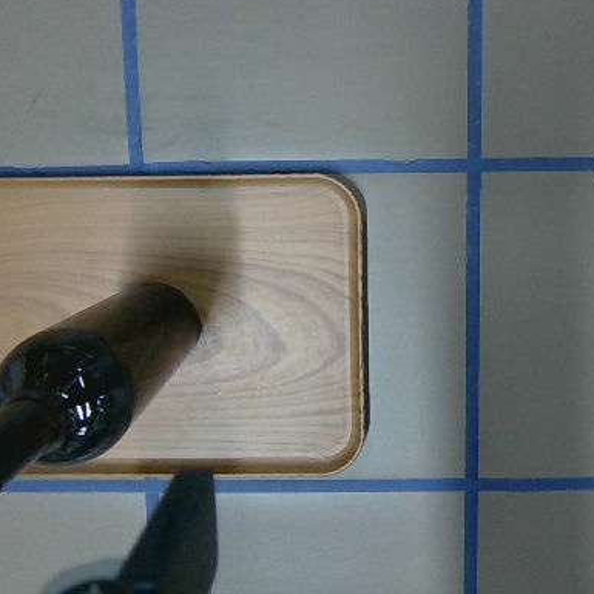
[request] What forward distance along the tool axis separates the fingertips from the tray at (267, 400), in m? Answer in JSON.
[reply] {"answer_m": 0.363}
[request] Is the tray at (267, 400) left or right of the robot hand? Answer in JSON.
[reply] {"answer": "left"}
